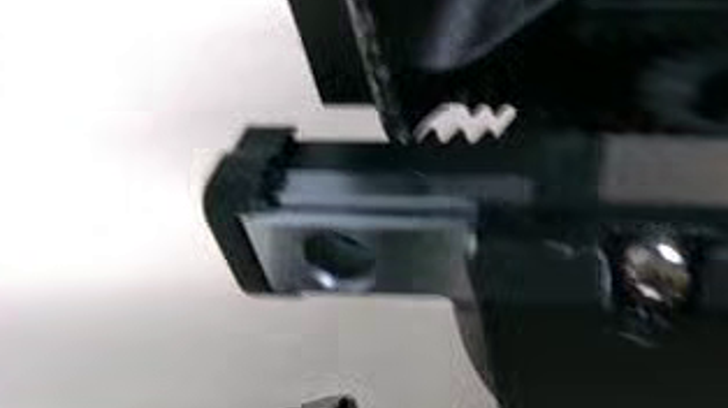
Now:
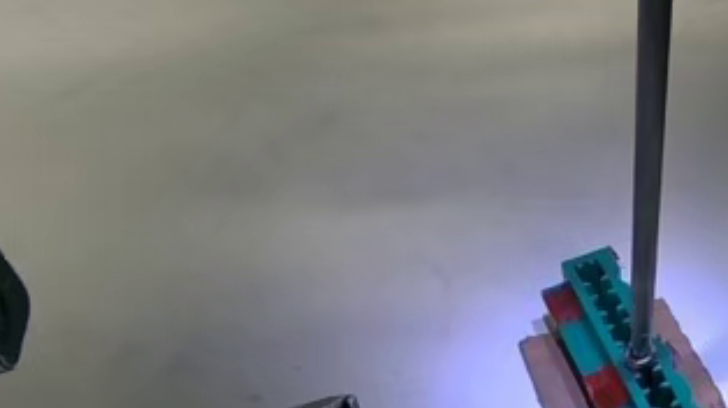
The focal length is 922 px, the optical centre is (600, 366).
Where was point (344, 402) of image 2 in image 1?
on the gripper
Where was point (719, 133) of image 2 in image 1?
out of view
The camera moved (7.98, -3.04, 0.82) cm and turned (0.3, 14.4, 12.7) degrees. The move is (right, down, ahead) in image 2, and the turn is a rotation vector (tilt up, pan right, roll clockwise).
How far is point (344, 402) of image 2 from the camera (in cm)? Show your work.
In image 1: it moves with the camera, so can't triangulate
Depth: about 10.5 cm
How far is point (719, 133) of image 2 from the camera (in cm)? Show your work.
In image 1: out of view, so can't triangulate
Depth: about 18.8 cm
